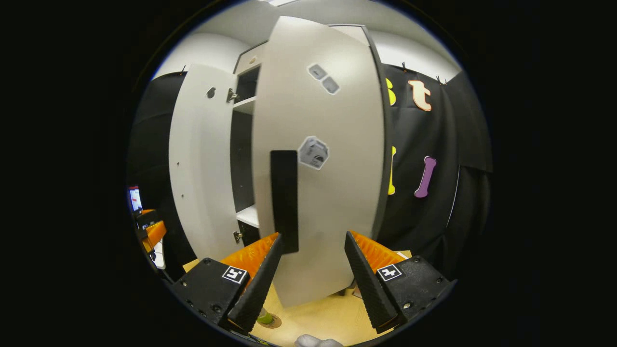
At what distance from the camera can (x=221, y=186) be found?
0.430 metres

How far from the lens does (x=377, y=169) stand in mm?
292

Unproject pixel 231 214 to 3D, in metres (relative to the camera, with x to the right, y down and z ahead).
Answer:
(-0.291, 0.124, 0.479)

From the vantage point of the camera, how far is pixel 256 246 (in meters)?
0.117

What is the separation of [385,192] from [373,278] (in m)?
0.274

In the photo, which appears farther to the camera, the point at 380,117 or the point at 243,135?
the point at 243,135

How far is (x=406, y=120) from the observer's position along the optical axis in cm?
67.4

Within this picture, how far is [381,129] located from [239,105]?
1.498 ft

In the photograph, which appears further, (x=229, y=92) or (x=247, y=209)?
(x=247, y=209)

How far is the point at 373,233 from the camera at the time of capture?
12.75 inches

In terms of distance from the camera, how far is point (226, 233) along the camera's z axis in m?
0.454

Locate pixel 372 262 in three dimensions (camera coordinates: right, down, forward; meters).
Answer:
(0.048, 0.067, 0.087)

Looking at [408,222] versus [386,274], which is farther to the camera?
[408,222]

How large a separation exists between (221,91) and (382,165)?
1.843 ft

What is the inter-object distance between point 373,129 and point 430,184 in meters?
0.801

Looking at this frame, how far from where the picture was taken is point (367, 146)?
0.270m

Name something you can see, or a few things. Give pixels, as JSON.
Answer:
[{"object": "coaster", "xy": [275, 321]}]

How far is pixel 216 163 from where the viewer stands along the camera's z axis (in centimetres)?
39.7
